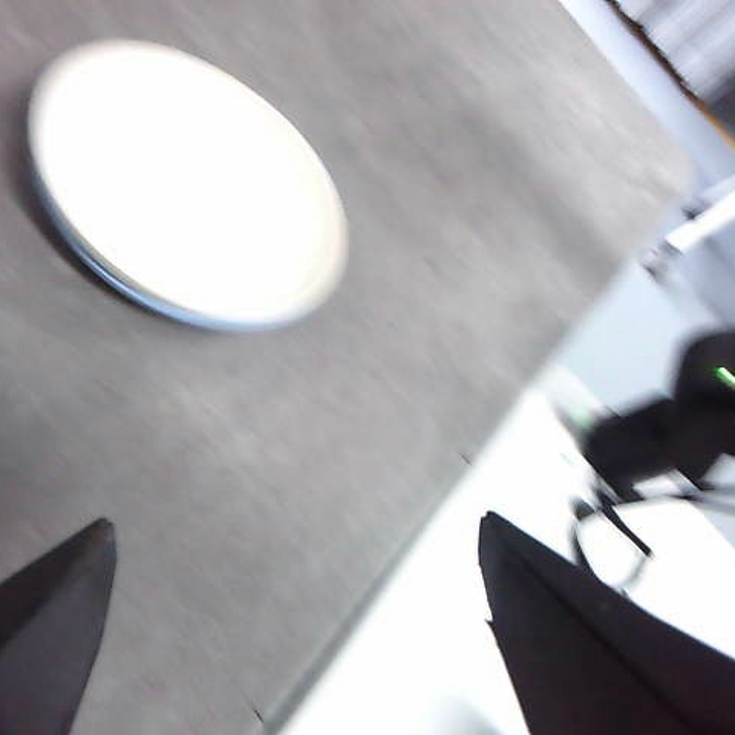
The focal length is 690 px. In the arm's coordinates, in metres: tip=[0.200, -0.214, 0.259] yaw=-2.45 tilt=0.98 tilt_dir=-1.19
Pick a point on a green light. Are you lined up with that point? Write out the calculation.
Green light: pixel (728, 377)
Going straight down, the gripper lands at: (74, 696)
Offset right in the image ≈ 0.333 m
Offset up in the image ≈ 0.177 m
Image right, in the arm's axes = (cos(yaw), sin(yaw)) = (cos(-2.45), sin(-2.45)) = (-0.770, -0.638)
Image up, in the arm's axes = (-sin(yaw), cos(yaw)) = (0.638, -0.770)
Move = offset right × image right + offset up × image up = 0.333 × (-0.770, -0.638) + 0.177 × (0.638, -0.770) = (-0.143, -0.349) m
New position = tip + move = (0.200, -0.214) + (-0.143, -0.349) = (0.057, -0.563) m
Length of the move = √((-0.143)² + (-0.349)²) = 0.377 m
Lined up (within 0.02 m)? 0.377 ≥ 0.02, so no
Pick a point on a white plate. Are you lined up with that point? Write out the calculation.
White plate: pixel (187, 182)
Going straight down, the gripper lands at: (74, 696)
Offset right in the image ≈ 0.018 m
Offset up in the image ≈ 0.306 m
Image right, in the arm's axes = (cos(yaw), sin(yaw)) = (cos(-2.45), sin(-2.45)) = (-0.770, -0.638)
Image up, in the arm's axes = (-sin(yaw), cos(yaw)) = (0.638, -0.770)
Move = offset right × image right + offset up × image up = 0.018 × (-0.770, -0.638) + 0.306 × (0.638, -0.770) = (0.181, -0.247) m
New position = tip + move = (0.200, -0.214) + (0.181, -0.247) = (0.381, -0.461) m
Length of the move = √(0.181² + (-0.247)²) = 0.306 m
Lined up (within 0.02 m)? 0.306 ≥ 0.02, so no
